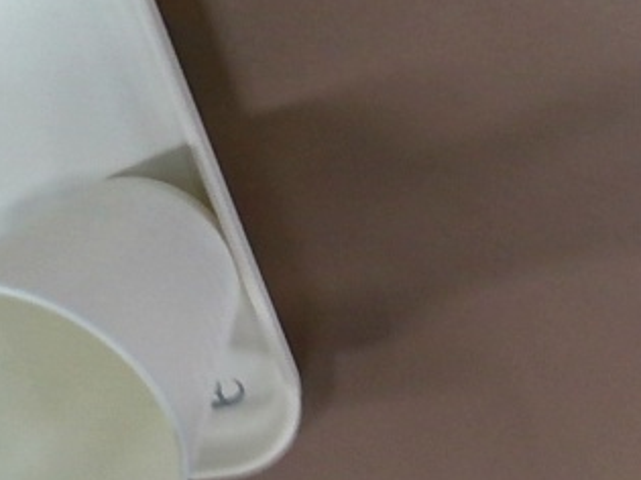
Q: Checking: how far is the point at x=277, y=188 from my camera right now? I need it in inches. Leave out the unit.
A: 8.8
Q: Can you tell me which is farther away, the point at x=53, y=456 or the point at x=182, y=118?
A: point at x=182, y=118
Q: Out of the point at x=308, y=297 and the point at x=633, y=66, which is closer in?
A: point at x=633, y=66
